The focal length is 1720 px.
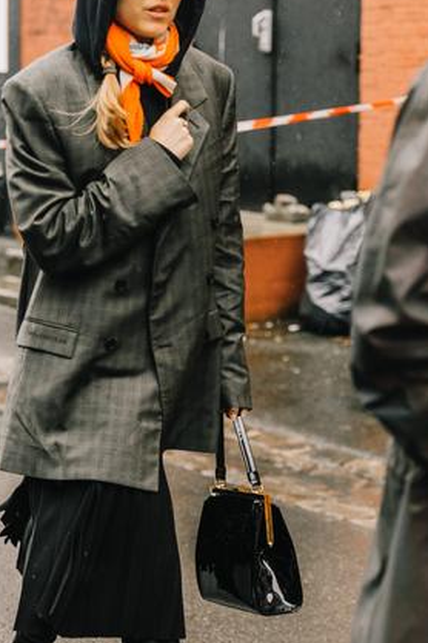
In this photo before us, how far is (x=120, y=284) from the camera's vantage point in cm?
384

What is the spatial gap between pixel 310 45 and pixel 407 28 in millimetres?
1033

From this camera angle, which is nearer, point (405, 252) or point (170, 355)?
point (405, 252)

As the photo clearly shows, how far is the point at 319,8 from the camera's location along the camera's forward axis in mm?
11643

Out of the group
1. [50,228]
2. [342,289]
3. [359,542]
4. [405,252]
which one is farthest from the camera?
[342,289]

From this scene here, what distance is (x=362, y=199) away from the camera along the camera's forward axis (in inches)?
426

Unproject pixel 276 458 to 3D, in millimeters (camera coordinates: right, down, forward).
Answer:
(281, 617, 7744)

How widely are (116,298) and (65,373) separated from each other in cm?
20

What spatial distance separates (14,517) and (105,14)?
1255 millimetres

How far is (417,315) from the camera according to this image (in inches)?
89.4

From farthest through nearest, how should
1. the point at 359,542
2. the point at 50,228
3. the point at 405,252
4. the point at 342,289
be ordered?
1. the point at 342,289
2. the point at 359,542
3. the point at 50,228
4. the point at 405,252

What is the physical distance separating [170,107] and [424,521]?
1.86 metres

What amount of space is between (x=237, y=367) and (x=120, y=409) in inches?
14.6

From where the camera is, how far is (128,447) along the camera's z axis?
3809 mm

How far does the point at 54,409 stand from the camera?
3.86 metres

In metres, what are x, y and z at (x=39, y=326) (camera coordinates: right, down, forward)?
(-0.40, 0.01, 3.90)

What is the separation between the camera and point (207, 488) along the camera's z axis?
719 cm

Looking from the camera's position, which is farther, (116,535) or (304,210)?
(304,210)

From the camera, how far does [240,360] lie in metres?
4.09

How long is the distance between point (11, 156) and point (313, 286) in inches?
262

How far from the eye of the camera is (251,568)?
3.90 m

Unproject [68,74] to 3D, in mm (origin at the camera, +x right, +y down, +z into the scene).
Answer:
(-329, -556, 3906)
